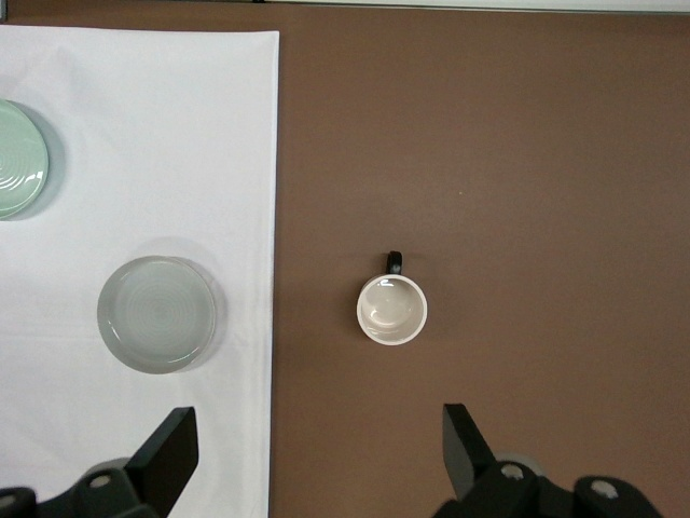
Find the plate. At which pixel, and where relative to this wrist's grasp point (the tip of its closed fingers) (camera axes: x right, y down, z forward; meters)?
(157,313), offset (-0.287, 0.023, 0.488)

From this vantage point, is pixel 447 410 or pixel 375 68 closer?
pixel 447 410

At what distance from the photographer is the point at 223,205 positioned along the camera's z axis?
0.645 metres

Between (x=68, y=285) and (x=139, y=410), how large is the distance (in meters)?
0.229

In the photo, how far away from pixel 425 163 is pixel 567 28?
29.2 centimetres

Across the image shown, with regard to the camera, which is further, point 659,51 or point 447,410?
point 659,51

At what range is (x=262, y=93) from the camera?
2.090ft

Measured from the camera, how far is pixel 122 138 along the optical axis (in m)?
0.646

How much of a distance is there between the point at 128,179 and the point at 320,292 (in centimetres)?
34.8

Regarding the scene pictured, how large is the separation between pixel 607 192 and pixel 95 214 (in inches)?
31.22

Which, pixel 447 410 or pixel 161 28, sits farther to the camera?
pixel 161 28

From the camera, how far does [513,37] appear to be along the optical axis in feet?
2.044

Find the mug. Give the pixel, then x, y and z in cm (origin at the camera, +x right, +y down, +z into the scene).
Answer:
(391, 310), at (6.7, 7.6, 63.8)

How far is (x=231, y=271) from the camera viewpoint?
2.130 feet

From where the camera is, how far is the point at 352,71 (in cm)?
63.2

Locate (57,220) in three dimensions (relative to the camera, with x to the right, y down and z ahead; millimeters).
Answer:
(-459, -63, 654)

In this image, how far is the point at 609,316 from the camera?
2.087ft

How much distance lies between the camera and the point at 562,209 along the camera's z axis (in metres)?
0.632

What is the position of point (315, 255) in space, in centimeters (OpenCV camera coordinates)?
(-5.0, -0.8, 64.6)
